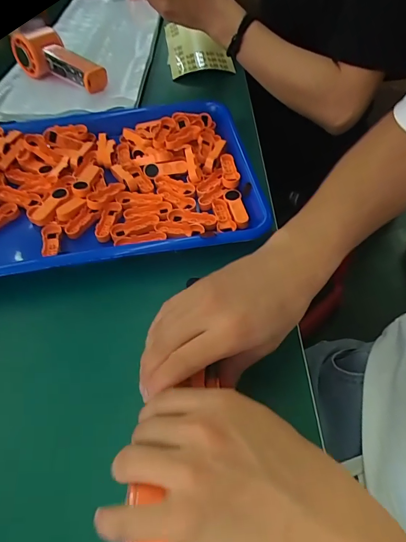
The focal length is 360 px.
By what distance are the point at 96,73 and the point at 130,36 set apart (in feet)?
0.631

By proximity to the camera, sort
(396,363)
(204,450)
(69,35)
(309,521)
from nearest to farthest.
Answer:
1. (309,521)
2. (204,450)
3. (396,363)
4. (69,35)

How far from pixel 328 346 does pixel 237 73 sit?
42.3cm

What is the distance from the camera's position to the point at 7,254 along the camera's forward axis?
36.1 centimetres

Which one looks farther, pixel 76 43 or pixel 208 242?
pixel 76 43

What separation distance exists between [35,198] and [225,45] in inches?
13.02

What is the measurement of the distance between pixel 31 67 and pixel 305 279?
0.514 m

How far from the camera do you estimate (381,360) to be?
342 millimetres

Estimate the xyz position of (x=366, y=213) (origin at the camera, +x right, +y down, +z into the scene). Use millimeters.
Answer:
(126, -45, 282)

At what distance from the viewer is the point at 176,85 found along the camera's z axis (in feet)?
1.832

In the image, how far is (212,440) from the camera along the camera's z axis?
0.172 meters

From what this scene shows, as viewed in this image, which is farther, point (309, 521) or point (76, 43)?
point (76, 43)

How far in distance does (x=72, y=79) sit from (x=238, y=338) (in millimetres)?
468

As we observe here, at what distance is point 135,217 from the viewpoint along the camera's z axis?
1.214 ft

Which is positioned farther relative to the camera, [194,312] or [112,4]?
[112,4]

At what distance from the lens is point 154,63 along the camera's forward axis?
0.574m

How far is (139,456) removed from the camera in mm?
186

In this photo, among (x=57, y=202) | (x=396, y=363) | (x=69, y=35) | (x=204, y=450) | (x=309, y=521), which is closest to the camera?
(x=309, y=521)

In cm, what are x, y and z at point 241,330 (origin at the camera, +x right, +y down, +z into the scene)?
(2.4, 3.7, 22.3)

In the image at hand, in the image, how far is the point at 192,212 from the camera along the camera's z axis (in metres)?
0.373

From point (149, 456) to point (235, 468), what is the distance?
0.047 metres

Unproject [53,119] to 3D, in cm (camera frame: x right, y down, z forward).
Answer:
(-18.7, -18.9, 45.7)

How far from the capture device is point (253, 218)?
0.364m
